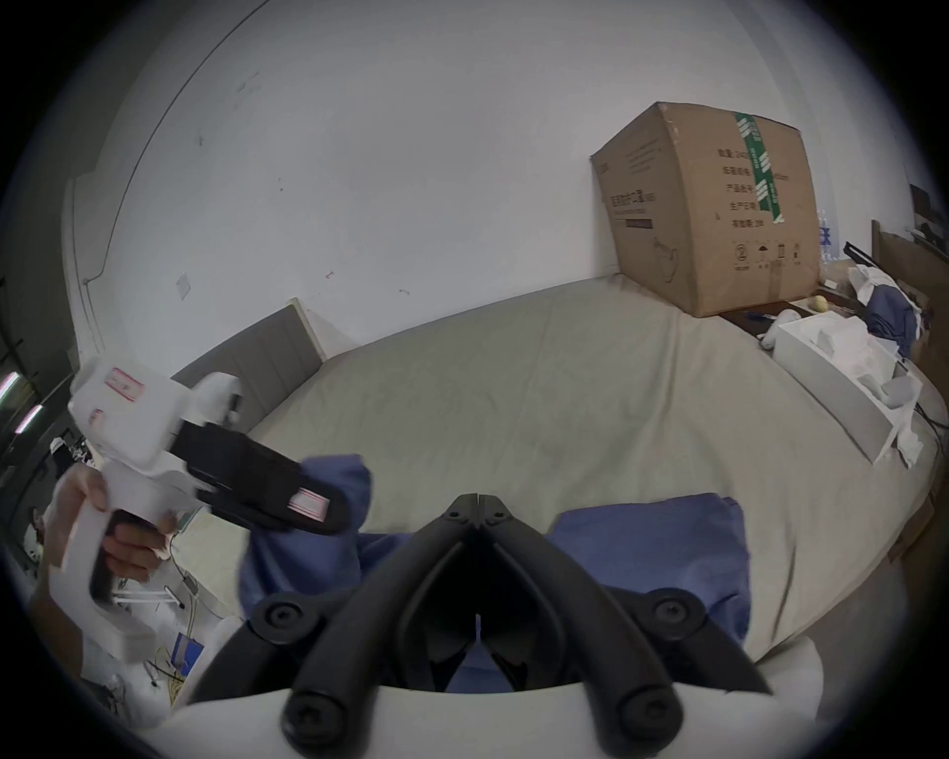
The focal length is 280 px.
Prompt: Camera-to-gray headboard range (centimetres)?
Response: 106

